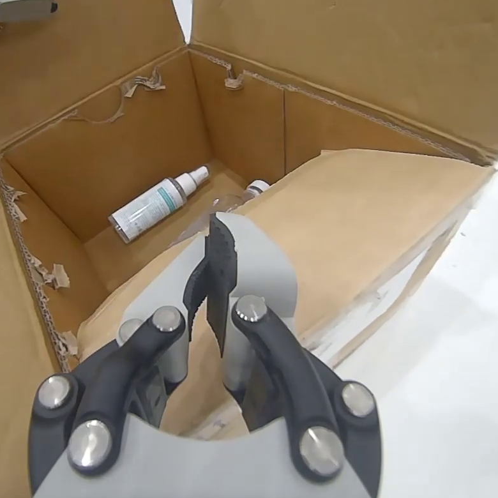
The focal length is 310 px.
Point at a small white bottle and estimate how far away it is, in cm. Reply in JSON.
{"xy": [163, 199], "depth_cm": 37.4}
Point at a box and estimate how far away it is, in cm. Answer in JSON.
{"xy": [361, 63], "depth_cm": 20.5}
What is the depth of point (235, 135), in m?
0.36
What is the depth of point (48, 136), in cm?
30.4
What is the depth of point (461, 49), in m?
0.16
